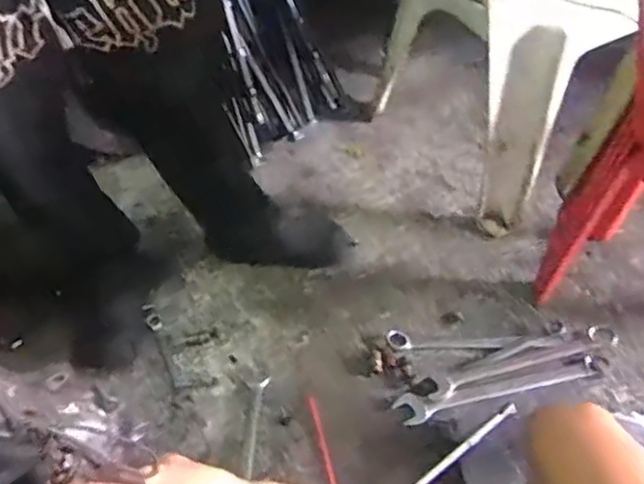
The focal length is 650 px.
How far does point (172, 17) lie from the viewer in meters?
0.871

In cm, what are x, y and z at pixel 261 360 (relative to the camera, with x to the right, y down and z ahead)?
(-10.9, 21.3, 117.4)

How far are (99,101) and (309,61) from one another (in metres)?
0.565

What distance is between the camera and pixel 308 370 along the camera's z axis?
1.148 m

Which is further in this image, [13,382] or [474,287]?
[474,287]

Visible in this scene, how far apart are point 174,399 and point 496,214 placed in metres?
0.775

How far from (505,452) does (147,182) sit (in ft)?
3.233

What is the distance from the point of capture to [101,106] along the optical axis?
118.5cm

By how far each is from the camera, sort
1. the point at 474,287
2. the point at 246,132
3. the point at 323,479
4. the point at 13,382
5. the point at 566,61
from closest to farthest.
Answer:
the point at 13,382, the point at 323,479, the point at 566,61, the point at 474,287, the point at 246,132

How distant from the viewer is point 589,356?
1.134 m

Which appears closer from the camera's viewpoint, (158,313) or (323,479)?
(323,479)

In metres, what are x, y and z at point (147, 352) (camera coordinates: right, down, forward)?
(-0.315, 0.200, 1.177)

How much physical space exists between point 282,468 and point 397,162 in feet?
2.743

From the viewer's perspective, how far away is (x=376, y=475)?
39.65 inches

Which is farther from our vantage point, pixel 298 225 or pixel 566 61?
pixel 298 225

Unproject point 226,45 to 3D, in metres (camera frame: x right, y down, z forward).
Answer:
(-0.206, -0.424, 1.411)

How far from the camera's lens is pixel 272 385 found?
1133mm

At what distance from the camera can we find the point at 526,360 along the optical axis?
1144 mm

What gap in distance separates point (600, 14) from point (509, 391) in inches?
25.59

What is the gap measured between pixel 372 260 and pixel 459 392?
340mm

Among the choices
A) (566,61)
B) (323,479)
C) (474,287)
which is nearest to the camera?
(323,479)

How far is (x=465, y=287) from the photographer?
1.271 meters

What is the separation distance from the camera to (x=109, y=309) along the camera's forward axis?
3.867 feet
